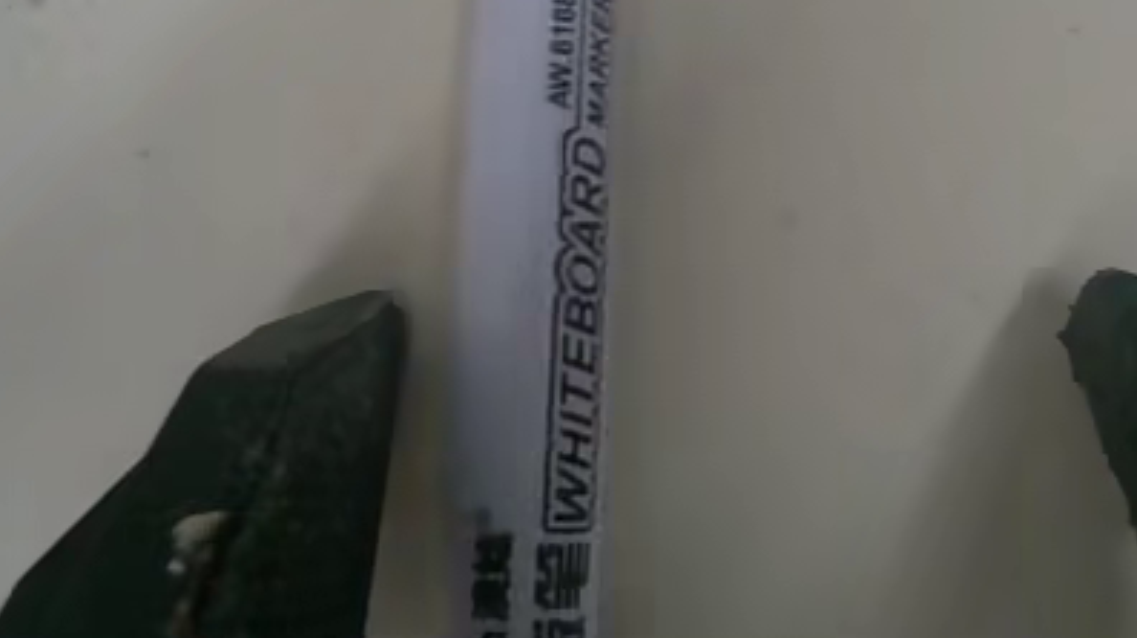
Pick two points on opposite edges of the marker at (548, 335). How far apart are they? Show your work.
Real span ≈ 1.3 cm
Opposite edges: (452, 330), (604, 339)
Span in pixels = √((604 - 452)² + (339 - 330)²) = 152 px
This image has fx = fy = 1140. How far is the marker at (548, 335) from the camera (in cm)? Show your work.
Depth = focal length · real span / span in pixels = 1140 · 1.3 / 152 = 9.8 cm
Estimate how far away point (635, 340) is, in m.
0.105
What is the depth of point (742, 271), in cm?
10.6
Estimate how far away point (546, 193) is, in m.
0.098
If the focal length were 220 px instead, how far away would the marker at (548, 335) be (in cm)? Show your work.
Depth = focal length · real span / span in pixels = 220 · 1.3 / 152 = 1.9 cm
